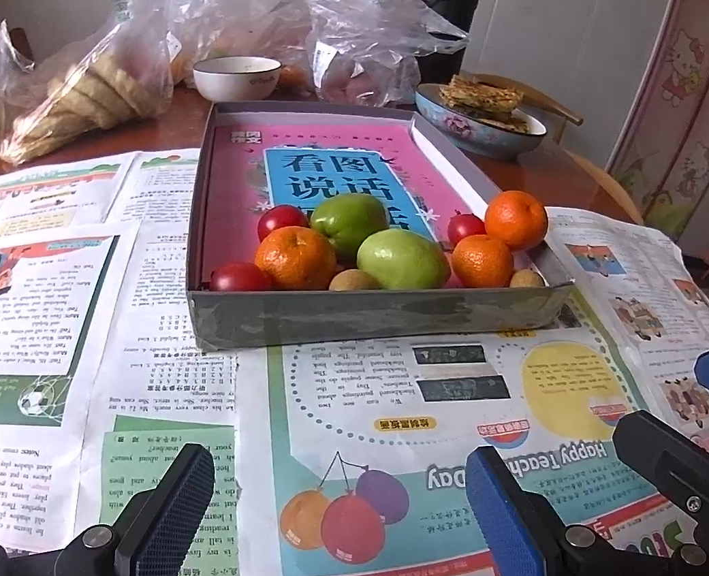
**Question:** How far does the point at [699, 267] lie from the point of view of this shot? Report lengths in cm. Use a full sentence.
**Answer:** The camera sees the point at [699, 267] at a depth of 210.4 centimeters.

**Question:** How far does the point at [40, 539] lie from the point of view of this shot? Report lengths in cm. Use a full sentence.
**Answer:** The camera sees the point at [40, 539] at a depth of 11.4 centimeters.

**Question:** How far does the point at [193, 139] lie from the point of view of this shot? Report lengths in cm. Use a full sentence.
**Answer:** The camera sees the point at [193, 139] at a depth of 41.2 centimeters.

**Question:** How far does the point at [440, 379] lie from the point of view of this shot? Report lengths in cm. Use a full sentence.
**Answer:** The camera sees the point at [440, 379] at a depth of 21.6 centimeters.

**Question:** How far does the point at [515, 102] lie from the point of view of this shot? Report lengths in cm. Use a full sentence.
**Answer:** The camera sees the point at [515, 102] at a depth of 50.0 centimeters.

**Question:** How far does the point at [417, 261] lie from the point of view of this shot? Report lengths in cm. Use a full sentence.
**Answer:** The camera sees the point at [417, 261] at a depth of 21.8 centimeters.

